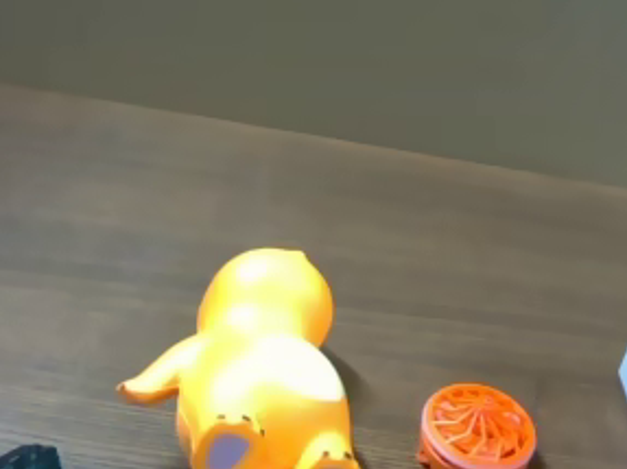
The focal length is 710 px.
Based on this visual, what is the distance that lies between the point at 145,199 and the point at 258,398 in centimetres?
28.2

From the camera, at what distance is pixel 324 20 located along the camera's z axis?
580 mm

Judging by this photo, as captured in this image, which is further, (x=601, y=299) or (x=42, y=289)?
(x=601, y=299)

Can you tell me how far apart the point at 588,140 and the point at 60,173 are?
42.2 cm

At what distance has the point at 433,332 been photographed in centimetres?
40.3

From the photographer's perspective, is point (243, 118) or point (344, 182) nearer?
point (344, 182)

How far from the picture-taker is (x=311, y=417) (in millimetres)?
256

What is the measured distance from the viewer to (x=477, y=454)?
297mm

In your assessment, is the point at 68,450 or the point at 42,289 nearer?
the point at 68,450

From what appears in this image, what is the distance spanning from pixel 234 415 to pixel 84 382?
0.136 meters

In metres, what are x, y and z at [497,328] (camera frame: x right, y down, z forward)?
(0.110, 0.056, 0.413)

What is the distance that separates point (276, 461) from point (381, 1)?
41.6 cm

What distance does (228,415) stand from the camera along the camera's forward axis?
238mm

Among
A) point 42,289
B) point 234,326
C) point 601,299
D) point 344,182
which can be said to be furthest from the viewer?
point 344,182

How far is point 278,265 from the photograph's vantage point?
329 millimetres

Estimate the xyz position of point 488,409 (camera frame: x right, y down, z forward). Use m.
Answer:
(0.080, 0.080, 0.317)

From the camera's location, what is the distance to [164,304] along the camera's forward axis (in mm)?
404

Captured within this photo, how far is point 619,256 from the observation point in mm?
500

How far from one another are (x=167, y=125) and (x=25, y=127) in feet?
0.347

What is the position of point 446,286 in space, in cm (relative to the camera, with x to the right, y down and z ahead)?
(8.5, 3.3, 44.5)

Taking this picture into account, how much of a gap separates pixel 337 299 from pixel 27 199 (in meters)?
0.218

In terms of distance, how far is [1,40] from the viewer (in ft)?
2.092

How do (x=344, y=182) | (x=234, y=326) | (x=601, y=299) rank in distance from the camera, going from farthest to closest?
(x=344, y=182) > (x=601, y=299) > (x=234, y=326)
